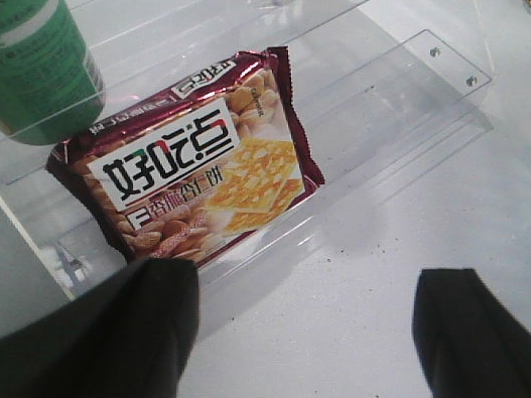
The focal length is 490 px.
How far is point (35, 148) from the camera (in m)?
0.286
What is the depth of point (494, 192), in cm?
39.1
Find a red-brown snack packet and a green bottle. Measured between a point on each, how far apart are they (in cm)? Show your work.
Red-brown snack packet: at (184, 172), depth ≈ 28.5 cm
Green bottle: at (45, 74), depth ≈ 25.3 cm
Gap across the image ≈ 7.9 cm
Depth gap = 28.5 - 25.3 = 3.2 cm
Total distance = √(gap across the image² + depth gap²) = √(7.9² + 3.2²) = 8.5 cm
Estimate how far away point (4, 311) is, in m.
0.340
